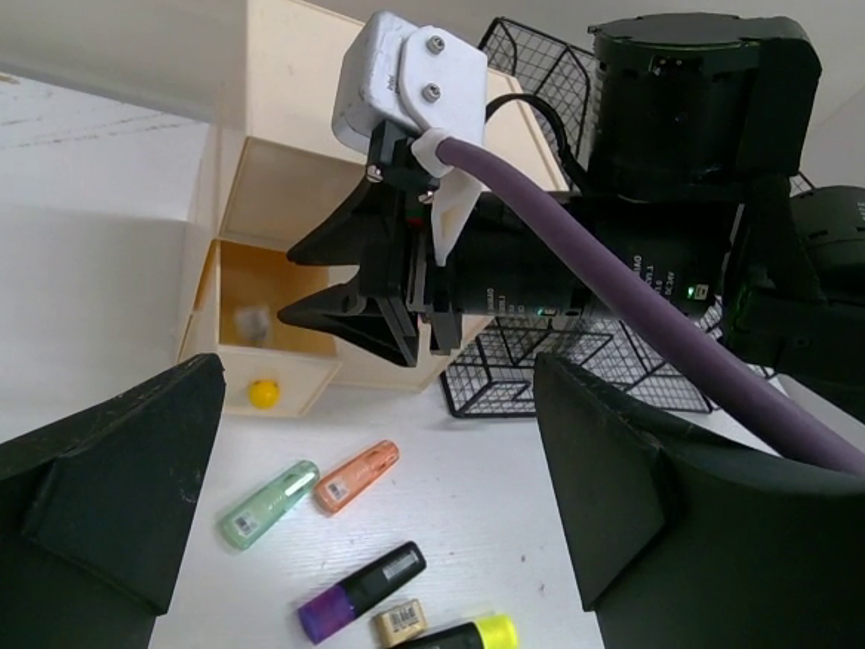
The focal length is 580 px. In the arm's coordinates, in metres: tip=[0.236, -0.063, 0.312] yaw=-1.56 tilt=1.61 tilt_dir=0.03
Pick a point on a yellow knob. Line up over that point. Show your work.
Yellow knob: at (265, 390)
Where the gripper would land: (182, 628)
Error right in the image ≈ 0.005 m
Error up in the image ≈ 0.104 m
Image right, in the arm's axes = (cos(yaw), sin(yaw)) = (cos(-1.56), sin(-1.56)) = (0.011, -1.000)
Image up, in the arm's axes = (-sin(yaw), cos(yaw)) = (1.000, 0.011)
Move = error right × image right + error up × image up = 0.005 × (0.011, -1.000) + 0.104 × (1.000, 0.011) = (0.104, -0.004) m
New position = tip + move = (0.236, -0.063) + (0.104, -0.004) = (0.340, -0.067) m
Distance to move = √(0.104² + (-0.004)²) = 0.104 m
Lined up before the move (within 0.02 m)? 0.104 ≥ 0.02, so no
